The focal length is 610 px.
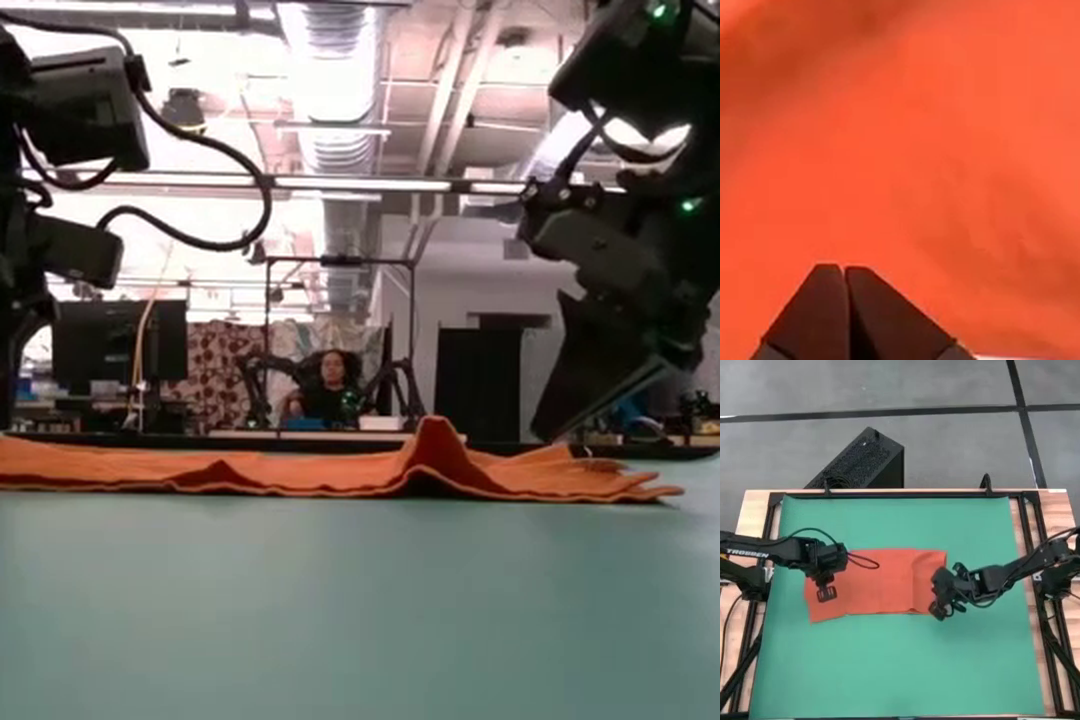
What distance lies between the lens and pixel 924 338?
7.8 cm

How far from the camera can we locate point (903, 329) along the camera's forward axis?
0.08 meters

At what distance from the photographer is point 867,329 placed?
0.08 meters

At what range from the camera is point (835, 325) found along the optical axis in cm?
8.0

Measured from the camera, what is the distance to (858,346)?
8.0 centimetres

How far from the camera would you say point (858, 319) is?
0.271 ft

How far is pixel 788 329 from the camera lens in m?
0.08
